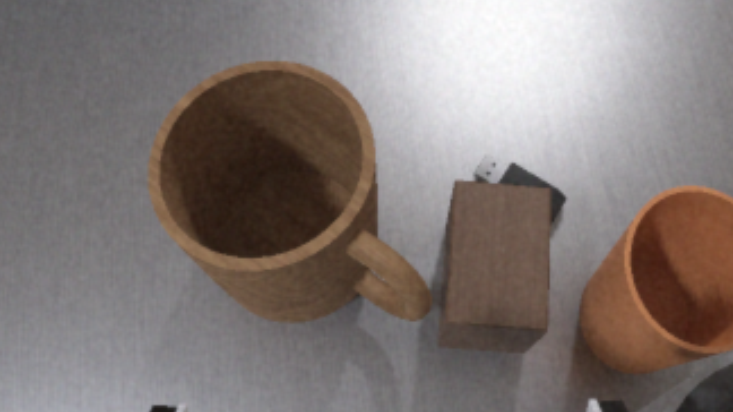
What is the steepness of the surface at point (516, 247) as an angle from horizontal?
Around 0°.

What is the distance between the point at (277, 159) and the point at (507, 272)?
Around 11.7 cm.

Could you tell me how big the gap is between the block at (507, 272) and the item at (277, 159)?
Around 0.5 cm.

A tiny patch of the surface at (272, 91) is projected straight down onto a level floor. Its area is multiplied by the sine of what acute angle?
Around 0°.

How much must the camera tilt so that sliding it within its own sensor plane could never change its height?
Around 22°.

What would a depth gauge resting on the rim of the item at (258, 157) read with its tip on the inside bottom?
Around 8.3 cm.

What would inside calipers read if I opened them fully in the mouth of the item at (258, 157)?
Around 7.0 cm.

